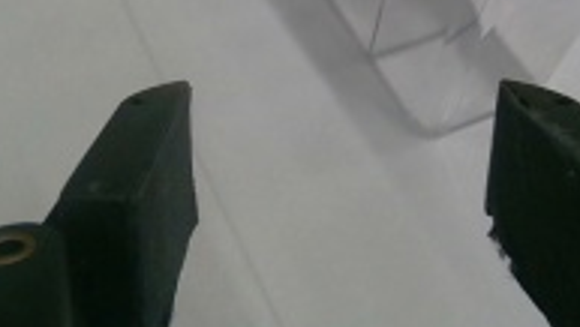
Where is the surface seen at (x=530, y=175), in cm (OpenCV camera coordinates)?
(3.3, 0.2, 9.0)

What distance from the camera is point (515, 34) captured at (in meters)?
0.205

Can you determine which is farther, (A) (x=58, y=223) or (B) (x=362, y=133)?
(B) (x=362, y=133)

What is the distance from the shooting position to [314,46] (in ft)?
0.880

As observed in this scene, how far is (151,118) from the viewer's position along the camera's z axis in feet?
0.295

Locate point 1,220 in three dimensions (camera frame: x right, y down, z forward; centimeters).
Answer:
(-9.7, 1.9, 22.2)

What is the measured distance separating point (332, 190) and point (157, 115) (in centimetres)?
14.9

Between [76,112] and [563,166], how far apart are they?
201 mm

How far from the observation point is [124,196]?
0.236ft

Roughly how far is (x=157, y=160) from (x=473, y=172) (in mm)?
181

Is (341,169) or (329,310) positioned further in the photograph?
(341,169)

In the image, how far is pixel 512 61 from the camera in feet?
0.725

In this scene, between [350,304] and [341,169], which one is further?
[341,169]

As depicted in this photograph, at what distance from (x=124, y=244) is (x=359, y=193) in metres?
0.167

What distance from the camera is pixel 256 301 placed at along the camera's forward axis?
0.699 ft

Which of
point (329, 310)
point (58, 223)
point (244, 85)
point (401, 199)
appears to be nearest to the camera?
point (58, 223)

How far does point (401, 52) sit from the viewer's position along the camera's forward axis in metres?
0.235

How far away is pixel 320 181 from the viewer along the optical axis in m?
0.236

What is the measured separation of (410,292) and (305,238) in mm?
38

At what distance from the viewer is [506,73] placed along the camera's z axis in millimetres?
227

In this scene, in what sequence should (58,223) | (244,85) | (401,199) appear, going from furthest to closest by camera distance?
1. (244,85)
2. (401,199)
3. (58,223)

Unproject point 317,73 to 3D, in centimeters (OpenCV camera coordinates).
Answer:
(1.1, -3.6, 26.1)
